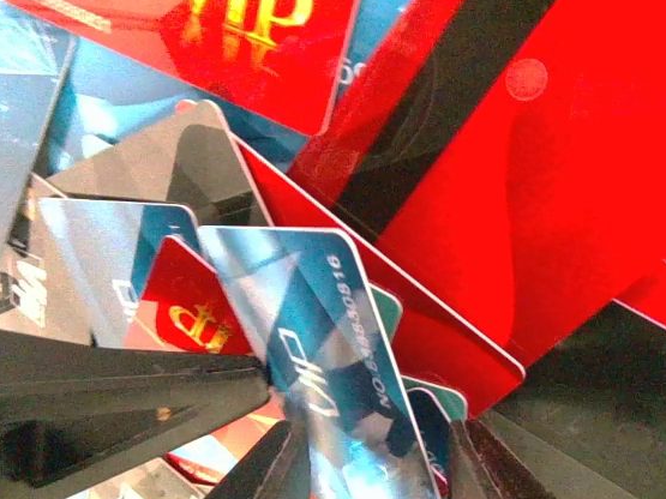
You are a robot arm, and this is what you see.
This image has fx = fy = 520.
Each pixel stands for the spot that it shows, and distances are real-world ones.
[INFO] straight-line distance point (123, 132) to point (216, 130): 3.0 cm.
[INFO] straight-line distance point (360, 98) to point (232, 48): 2.8 cm.
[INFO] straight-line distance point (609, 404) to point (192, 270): 9.2 cm.
